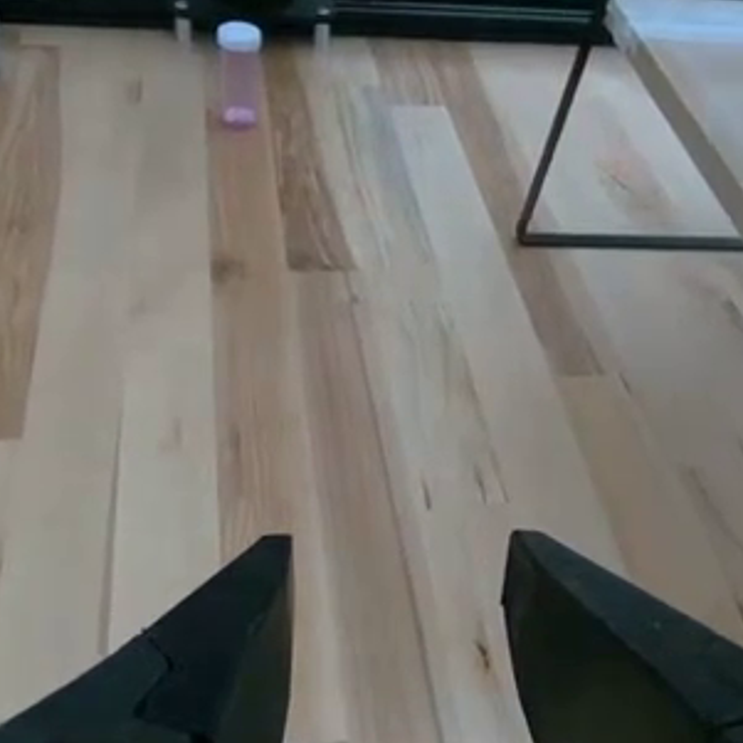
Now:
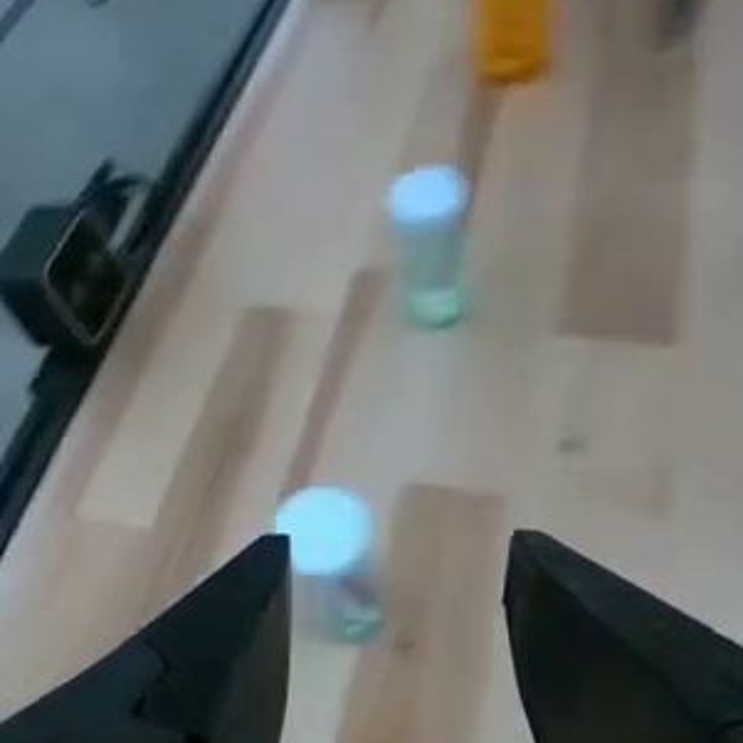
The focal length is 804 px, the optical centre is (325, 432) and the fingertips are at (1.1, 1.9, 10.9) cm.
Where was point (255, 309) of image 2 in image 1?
out of view
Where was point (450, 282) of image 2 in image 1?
out of view
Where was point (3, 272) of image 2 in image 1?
out of view
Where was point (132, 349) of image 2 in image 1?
out of view
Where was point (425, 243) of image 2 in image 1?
out of view
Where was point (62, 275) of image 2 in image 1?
out of view
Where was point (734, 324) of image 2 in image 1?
[67, 415]
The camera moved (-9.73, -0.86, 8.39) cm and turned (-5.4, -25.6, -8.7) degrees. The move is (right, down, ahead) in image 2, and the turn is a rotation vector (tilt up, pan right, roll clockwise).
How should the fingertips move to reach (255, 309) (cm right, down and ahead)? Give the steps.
Same point in image 1: out of view, so can't triangulate
Estimated depth ≈ 34.8 cm
Right of the camera = (x - centre x) · depth / focal length = (255 - 325) · 34.8 / 804 = -3.0 cm
Down from the camera = (y - centre y) · depth / focal length = (309 - 432) · 34.8 / 804 = -5.3 cm
Offset = (right, down, depth) - fingertips = (-3.0, -5.3, 34.8) - (1.1, 1.9, 10.9) = (-4.1, -7.2, 23.9) cm
Would the fingertips close on that exact spot? no
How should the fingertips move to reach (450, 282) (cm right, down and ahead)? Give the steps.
Same point in image 1: out of view, so can't triangulate
Estimated depth ≈ 31.2 cm
Right of the camera = (x - centre x) · depth / focal length = (450 - 325) · 31.2 / 804 = 4.9 cm
Down from the camera = (y - centre y) · depth / focal length = (282 - 432) · 31.2 / 804 = -5.8 cm
Offset = (right, down, depth) - fingertips = (4.9, -5.8, 31.2) - (1.1, 1.9, 10.9) = (3.8, -7.7, 20.3) cm
Would the fingertips close on that exact spot? no
